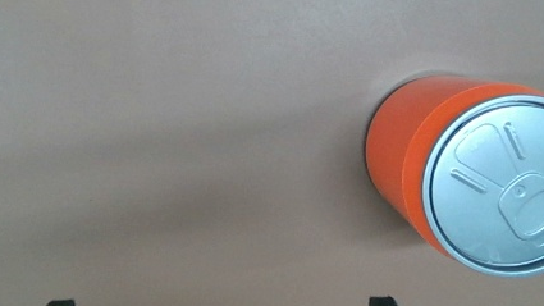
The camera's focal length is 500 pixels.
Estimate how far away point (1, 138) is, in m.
0.638
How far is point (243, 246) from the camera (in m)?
0.655
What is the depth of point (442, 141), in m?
0.430
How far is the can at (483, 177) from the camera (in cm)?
44.1
